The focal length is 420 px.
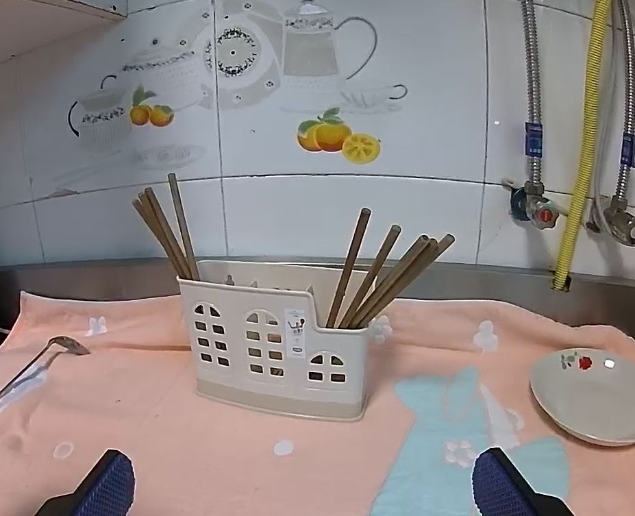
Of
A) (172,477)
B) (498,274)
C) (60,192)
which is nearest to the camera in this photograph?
(172,477)

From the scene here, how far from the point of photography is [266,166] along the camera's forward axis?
20.63 inches

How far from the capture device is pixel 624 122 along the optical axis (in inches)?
16.29

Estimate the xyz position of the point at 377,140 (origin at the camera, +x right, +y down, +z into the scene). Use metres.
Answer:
(0.073, -0.146, 0.500)

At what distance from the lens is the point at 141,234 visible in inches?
22.39

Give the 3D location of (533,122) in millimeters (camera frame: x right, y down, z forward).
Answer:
(252, -170, 435)

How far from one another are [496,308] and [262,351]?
308 millimetres

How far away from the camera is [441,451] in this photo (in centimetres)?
36.4

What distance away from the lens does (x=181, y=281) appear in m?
0.41

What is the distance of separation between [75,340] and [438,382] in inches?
19.53

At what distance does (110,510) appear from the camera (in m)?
0.07

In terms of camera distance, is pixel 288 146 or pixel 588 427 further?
pixel 288 146

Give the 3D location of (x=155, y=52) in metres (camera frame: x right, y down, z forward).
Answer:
(-0.207, -0.282, 0.484)

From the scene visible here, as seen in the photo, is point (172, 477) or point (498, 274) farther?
point (498, 274)

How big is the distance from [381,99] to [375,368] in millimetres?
331

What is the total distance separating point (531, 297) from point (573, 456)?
0.23 meters

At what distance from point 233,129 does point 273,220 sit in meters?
0.13

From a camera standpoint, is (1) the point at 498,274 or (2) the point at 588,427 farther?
(1) the point at 498,274

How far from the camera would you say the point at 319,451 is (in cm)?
37.0

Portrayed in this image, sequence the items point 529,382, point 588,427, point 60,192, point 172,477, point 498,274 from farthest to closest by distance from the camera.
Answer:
point 60,192 > point 498,274 > point 529,382 > point 588,427 > point 172,477

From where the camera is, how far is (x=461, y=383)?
1.554 feet

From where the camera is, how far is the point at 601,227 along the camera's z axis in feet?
1.57

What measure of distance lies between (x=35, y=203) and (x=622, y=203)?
33.33 inches
